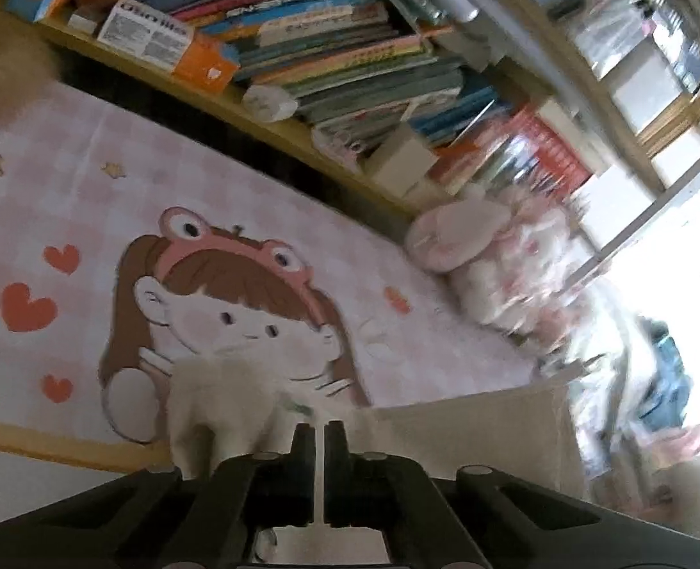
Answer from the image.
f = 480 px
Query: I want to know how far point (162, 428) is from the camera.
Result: Roughly 23.0 cm
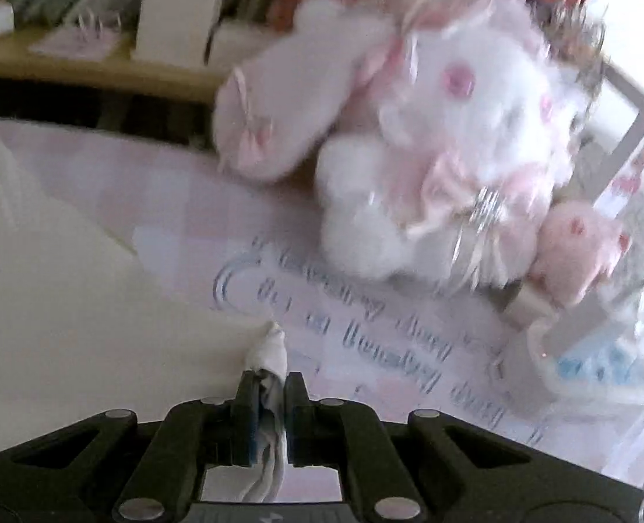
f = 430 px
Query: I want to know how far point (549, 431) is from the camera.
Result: Roughly 22.2 cm
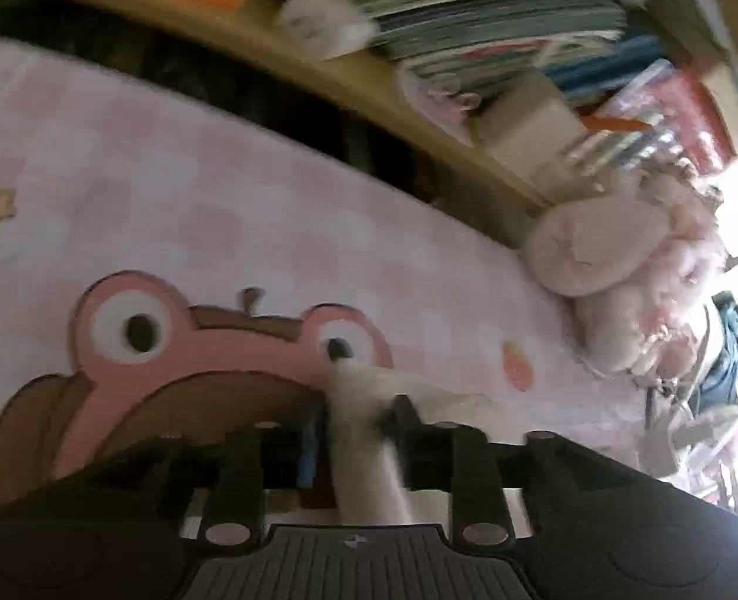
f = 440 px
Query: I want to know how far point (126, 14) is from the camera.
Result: Roughly 18.4 cm
